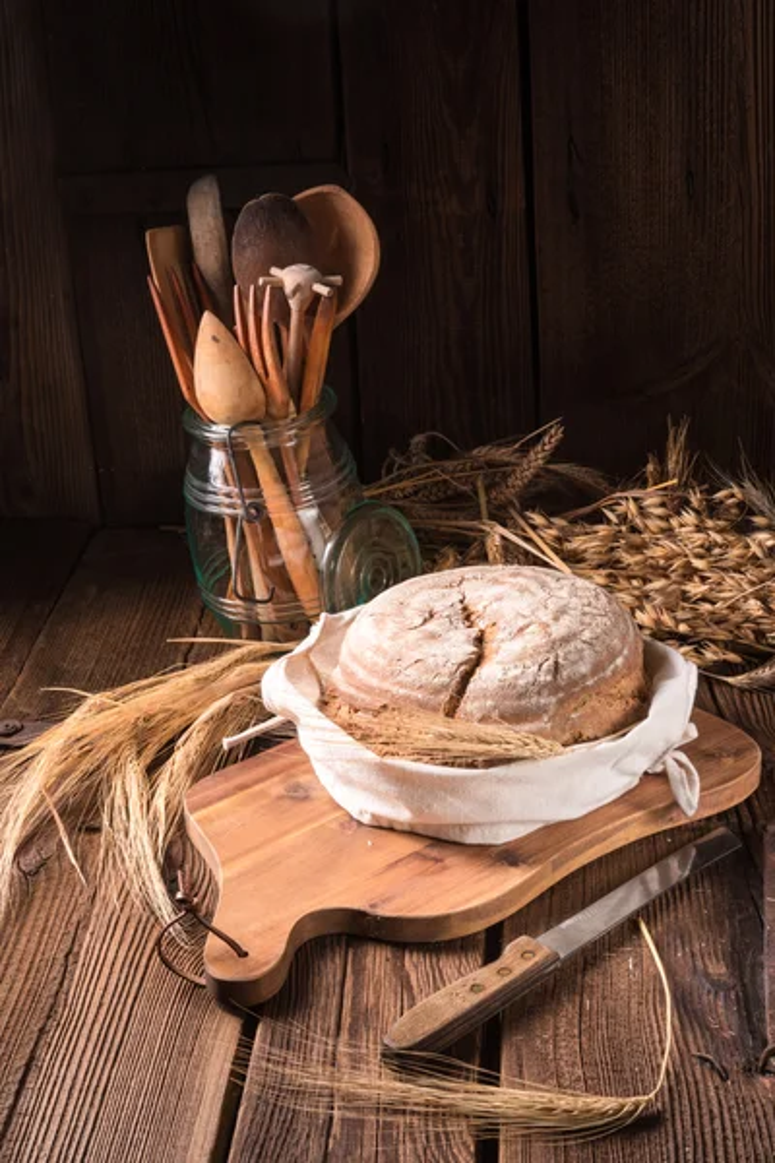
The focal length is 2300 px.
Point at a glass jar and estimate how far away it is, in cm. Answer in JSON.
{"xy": [285, 524], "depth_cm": 175.7}
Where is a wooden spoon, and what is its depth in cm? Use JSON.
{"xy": [241, 408], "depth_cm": 170.7}
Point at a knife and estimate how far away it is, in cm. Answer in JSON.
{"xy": [543, 952], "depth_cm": 138.8}
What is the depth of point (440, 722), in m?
1.467
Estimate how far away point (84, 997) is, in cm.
142.0
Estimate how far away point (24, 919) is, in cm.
150.1
